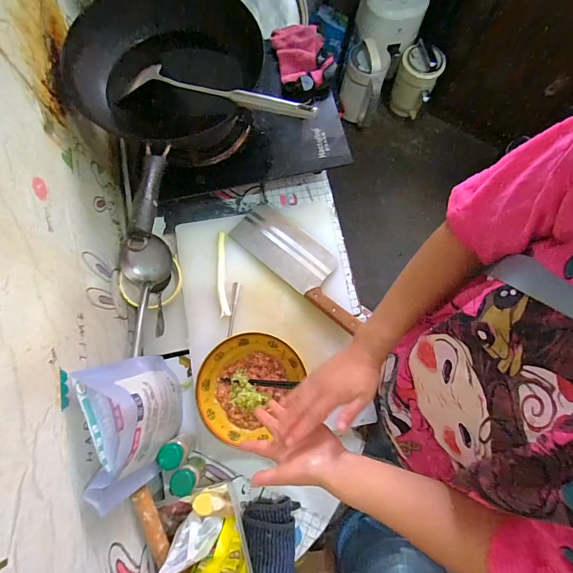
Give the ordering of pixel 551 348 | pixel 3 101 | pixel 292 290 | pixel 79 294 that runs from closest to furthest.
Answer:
1. pixel 551 348
2. pixel 3 101
3. pixel 79 294
4. pixel 292 290

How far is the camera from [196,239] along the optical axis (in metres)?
0.732

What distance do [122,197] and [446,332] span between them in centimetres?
64.5

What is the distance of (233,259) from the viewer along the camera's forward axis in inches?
27.98

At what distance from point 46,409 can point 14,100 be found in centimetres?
37.5

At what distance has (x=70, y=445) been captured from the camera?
1.374 ft

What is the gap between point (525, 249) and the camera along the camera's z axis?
0.336 m

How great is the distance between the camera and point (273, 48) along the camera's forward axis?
2.414ft

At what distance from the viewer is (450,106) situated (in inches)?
54.26

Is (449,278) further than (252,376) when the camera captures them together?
No

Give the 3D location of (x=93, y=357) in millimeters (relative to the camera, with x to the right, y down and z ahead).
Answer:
(-273, 100, 504)

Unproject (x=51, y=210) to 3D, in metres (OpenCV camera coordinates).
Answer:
(-0.312, -0.100, 0.471)

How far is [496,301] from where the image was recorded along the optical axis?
32.2 centimetres

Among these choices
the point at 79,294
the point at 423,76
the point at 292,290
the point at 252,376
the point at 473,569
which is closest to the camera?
the point at 473,569

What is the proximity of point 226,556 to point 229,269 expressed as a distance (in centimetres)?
46.8

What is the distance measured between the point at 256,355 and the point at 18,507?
0.371 metres

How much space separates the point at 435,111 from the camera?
142.0 centimetres

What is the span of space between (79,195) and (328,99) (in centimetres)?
49.9

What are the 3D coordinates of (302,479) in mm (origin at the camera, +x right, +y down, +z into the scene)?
(18, 225, 420)

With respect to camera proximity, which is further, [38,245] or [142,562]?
[142,562]

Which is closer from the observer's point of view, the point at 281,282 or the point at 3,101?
the point at 3,101

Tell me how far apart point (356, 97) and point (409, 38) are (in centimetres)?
25.2

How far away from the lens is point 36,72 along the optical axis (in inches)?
19.87
